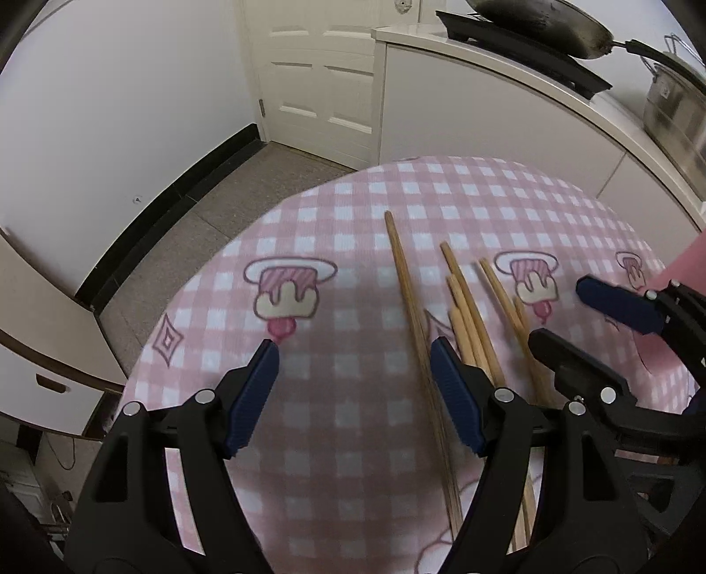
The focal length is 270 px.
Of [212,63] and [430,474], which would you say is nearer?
[430,474]

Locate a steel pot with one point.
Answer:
(675, 105)

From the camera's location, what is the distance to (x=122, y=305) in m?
0.891

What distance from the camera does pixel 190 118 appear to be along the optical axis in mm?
989

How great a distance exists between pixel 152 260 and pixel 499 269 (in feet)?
4.380

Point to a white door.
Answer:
(318,74)

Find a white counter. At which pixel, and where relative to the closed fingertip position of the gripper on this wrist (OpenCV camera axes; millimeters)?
(507, 88), offset (202, -279, 129)

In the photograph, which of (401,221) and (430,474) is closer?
(430,474)

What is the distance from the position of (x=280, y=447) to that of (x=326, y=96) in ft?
4.013

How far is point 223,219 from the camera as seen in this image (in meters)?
1.113

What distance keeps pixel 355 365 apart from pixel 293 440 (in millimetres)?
48

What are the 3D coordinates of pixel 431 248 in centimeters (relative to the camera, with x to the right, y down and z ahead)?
(4.6, -1.5, 16.1)

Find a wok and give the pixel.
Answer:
(551,26)

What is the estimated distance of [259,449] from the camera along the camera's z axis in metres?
0.103

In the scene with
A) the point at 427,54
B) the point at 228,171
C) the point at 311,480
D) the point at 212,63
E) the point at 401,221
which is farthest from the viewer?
the point at 228,171

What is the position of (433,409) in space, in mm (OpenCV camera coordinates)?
(37, 65, 114)

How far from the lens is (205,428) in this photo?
5.9 cm

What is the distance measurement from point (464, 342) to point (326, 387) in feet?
0.237

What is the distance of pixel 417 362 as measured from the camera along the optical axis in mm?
126

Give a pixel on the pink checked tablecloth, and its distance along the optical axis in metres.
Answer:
(353,212), 0.176 metres

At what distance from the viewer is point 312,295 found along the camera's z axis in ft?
0.478

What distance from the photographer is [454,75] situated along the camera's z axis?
0.289 meters
